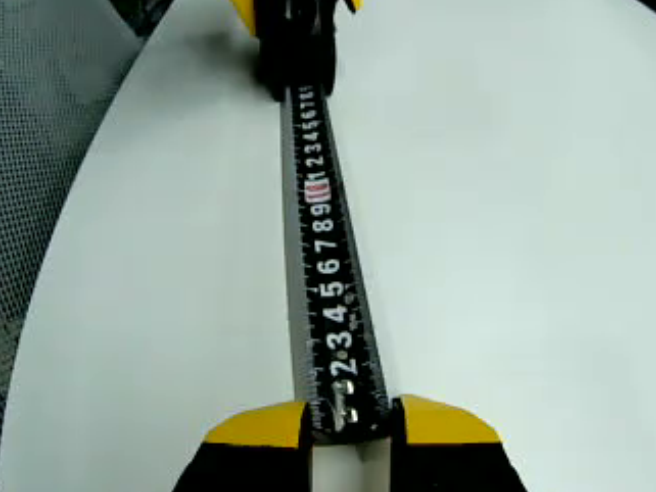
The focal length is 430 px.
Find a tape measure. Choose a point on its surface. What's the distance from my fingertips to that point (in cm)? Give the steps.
Where the fingertips would meet: at (366, 384), depth ≈ 12.5 cm
Tape measure: at (336, 352), depth ≈ 13.4 cm
Ahead = object depth - fingertip depth = 13.4 - 12.5 = 0.9 cm
Right of the fingertips ≈ -1.0 cm
Down from the fingertips ≈ -0.8 cm
Straight-line distance = √(ahead² + right² + down²) = √(0.9² + (-1.0)² + (-0.8)²) = 1.6 cm
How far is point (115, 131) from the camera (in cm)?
24.4
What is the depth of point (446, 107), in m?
0.247
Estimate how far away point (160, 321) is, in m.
0.151
